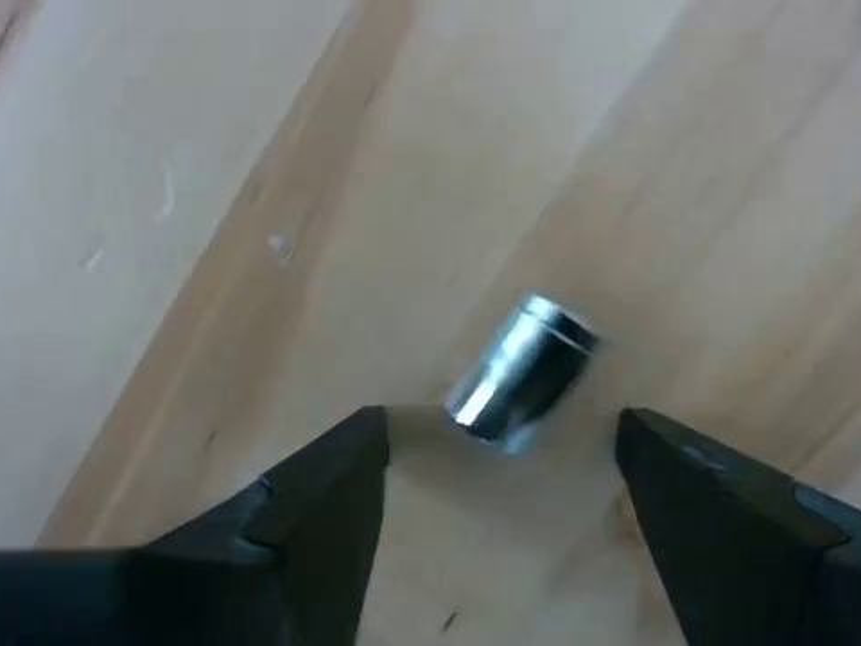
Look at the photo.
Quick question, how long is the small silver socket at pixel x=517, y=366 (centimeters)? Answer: 2.7 cm
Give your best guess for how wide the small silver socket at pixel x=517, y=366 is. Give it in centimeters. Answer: 1.5 cm
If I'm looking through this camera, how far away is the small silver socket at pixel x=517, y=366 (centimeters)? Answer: 10.0 cm
